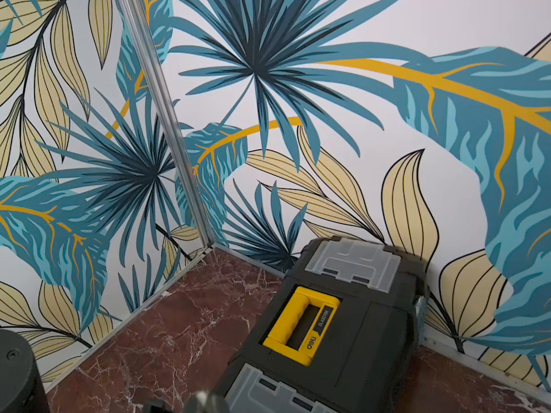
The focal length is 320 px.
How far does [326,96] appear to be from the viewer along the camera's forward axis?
1.874ft

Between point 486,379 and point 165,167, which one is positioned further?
point 165,167

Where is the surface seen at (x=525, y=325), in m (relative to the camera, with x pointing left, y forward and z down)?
(-0.360, 0.569, 0.169)

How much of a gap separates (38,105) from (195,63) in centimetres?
33.6

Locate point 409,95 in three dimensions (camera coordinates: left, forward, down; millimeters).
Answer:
(-173, 503, -139)

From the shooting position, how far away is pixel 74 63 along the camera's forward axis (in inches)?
24.59

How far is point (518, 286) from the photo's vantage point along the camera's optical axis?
547 millimetres

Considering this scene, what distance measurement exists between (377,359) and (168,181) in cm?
66.0

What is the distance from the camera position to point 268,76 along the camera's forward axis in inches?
24.06

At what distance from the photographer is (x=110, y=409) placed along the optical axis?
1.934 feet

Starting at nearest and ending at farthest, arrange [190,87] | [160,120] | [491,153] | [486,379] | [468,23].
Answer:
[468,23], [491,153], [486,379], [190,87], [160,120]

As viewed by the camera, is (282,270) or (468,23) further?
(282,270)

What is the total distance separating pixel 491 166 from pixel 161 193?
697 mm

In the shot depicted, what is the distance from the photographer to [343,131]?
1.911 feet

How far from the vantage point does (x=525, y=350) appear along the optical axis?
588mm

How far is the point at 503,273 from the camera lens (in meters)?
0.550

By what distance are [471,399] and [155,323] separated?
62.7 cm

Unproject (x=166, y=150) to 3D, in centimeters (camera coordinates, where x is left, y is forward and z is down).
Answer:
(30.1, 85.5, -14.3)

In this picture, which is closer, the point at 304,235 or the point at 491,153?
the point at 491,153

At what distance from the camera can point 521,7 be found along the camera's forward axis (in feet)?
1.333

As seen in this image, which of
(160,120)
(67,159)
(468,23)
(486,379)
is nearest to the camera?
(468,23)

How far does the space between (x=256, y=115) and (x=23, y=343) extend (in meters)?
0.579

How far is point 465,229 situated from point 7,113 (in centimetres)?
80.7
